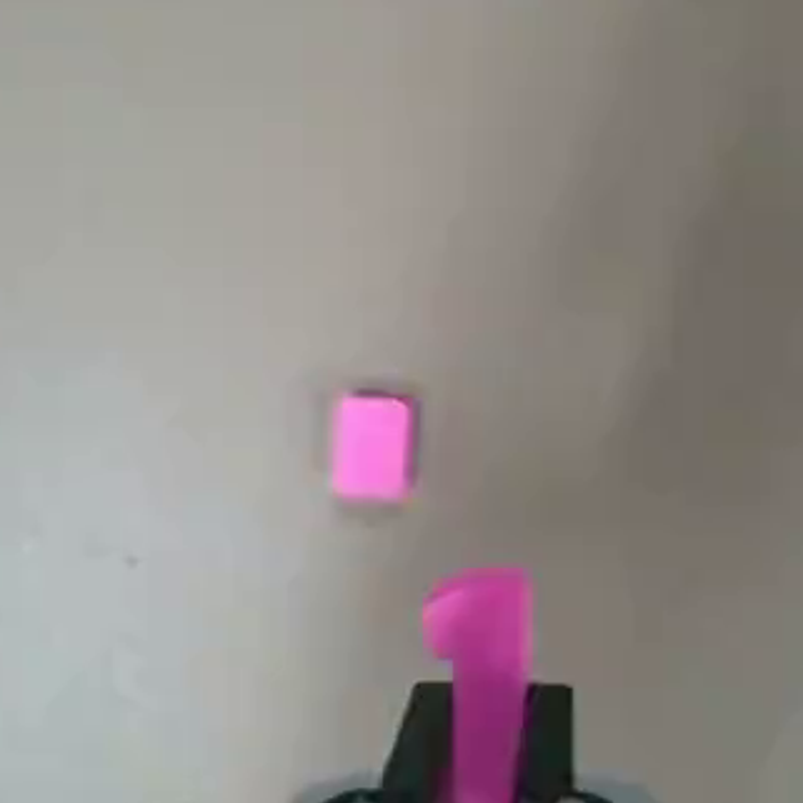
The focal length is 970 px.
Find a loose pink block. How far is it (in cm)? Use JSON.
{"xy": [371, 446], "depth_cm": 31.7}
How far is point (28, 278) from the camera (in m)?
0.312
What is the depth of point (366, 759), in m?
0.335
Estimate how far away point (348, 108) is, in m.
0.321
